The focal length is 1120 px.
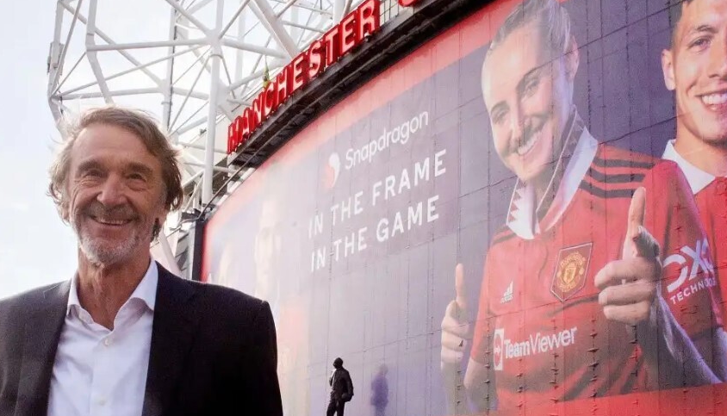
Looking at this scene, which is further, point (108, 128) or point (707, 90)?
point (707, 90)

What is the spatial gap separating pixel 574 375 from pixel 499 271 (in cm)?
271

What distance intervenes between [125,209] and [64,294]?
10.5 inches

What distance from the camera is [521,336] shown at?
1725 centimetres

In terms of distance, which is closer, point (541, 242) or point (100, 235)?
point (100, 235)

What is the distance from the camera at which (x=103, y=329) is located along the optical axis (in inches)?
104

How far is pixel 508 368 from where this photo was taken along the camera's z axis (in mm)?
17498

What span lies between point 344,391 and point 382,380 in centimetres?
74

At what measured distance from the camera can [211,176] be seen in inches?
1330

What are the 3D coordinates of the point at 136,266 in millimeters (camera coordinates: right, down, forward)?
(-538, 139, 2704)

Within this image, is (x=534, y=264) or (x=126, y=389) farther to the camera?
(x=534, y=264)

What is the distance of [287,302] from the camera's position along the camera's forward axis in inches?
1020

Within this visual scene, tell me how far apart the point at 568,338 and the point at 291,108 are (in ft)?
40.1

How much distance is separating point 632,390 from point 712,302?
5.82ft

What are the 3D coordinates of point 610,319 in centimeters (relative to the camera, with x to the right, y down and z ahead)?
(341, 155, 1541)

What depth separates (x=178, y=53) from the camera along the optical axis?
126 ft

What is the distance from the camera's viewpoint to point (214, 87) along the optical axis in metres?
35.0

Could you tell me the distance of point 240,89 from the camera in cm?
4587

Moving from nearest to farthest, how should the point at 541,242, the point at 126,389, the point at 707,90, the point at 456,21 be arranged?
the point at 126,389 < the point at 707,90 < the point at 541,242 < the point at 456,21

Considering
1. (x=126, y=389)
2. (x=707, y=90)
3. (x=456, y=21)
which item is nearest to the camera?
(x=126, y=389)

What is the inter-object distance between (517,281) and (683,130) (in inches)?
159

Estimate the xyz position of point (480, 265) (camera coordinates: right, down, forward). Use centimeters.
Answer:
(195, 96, 1869)

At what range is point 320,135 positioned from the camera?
26.0 meters
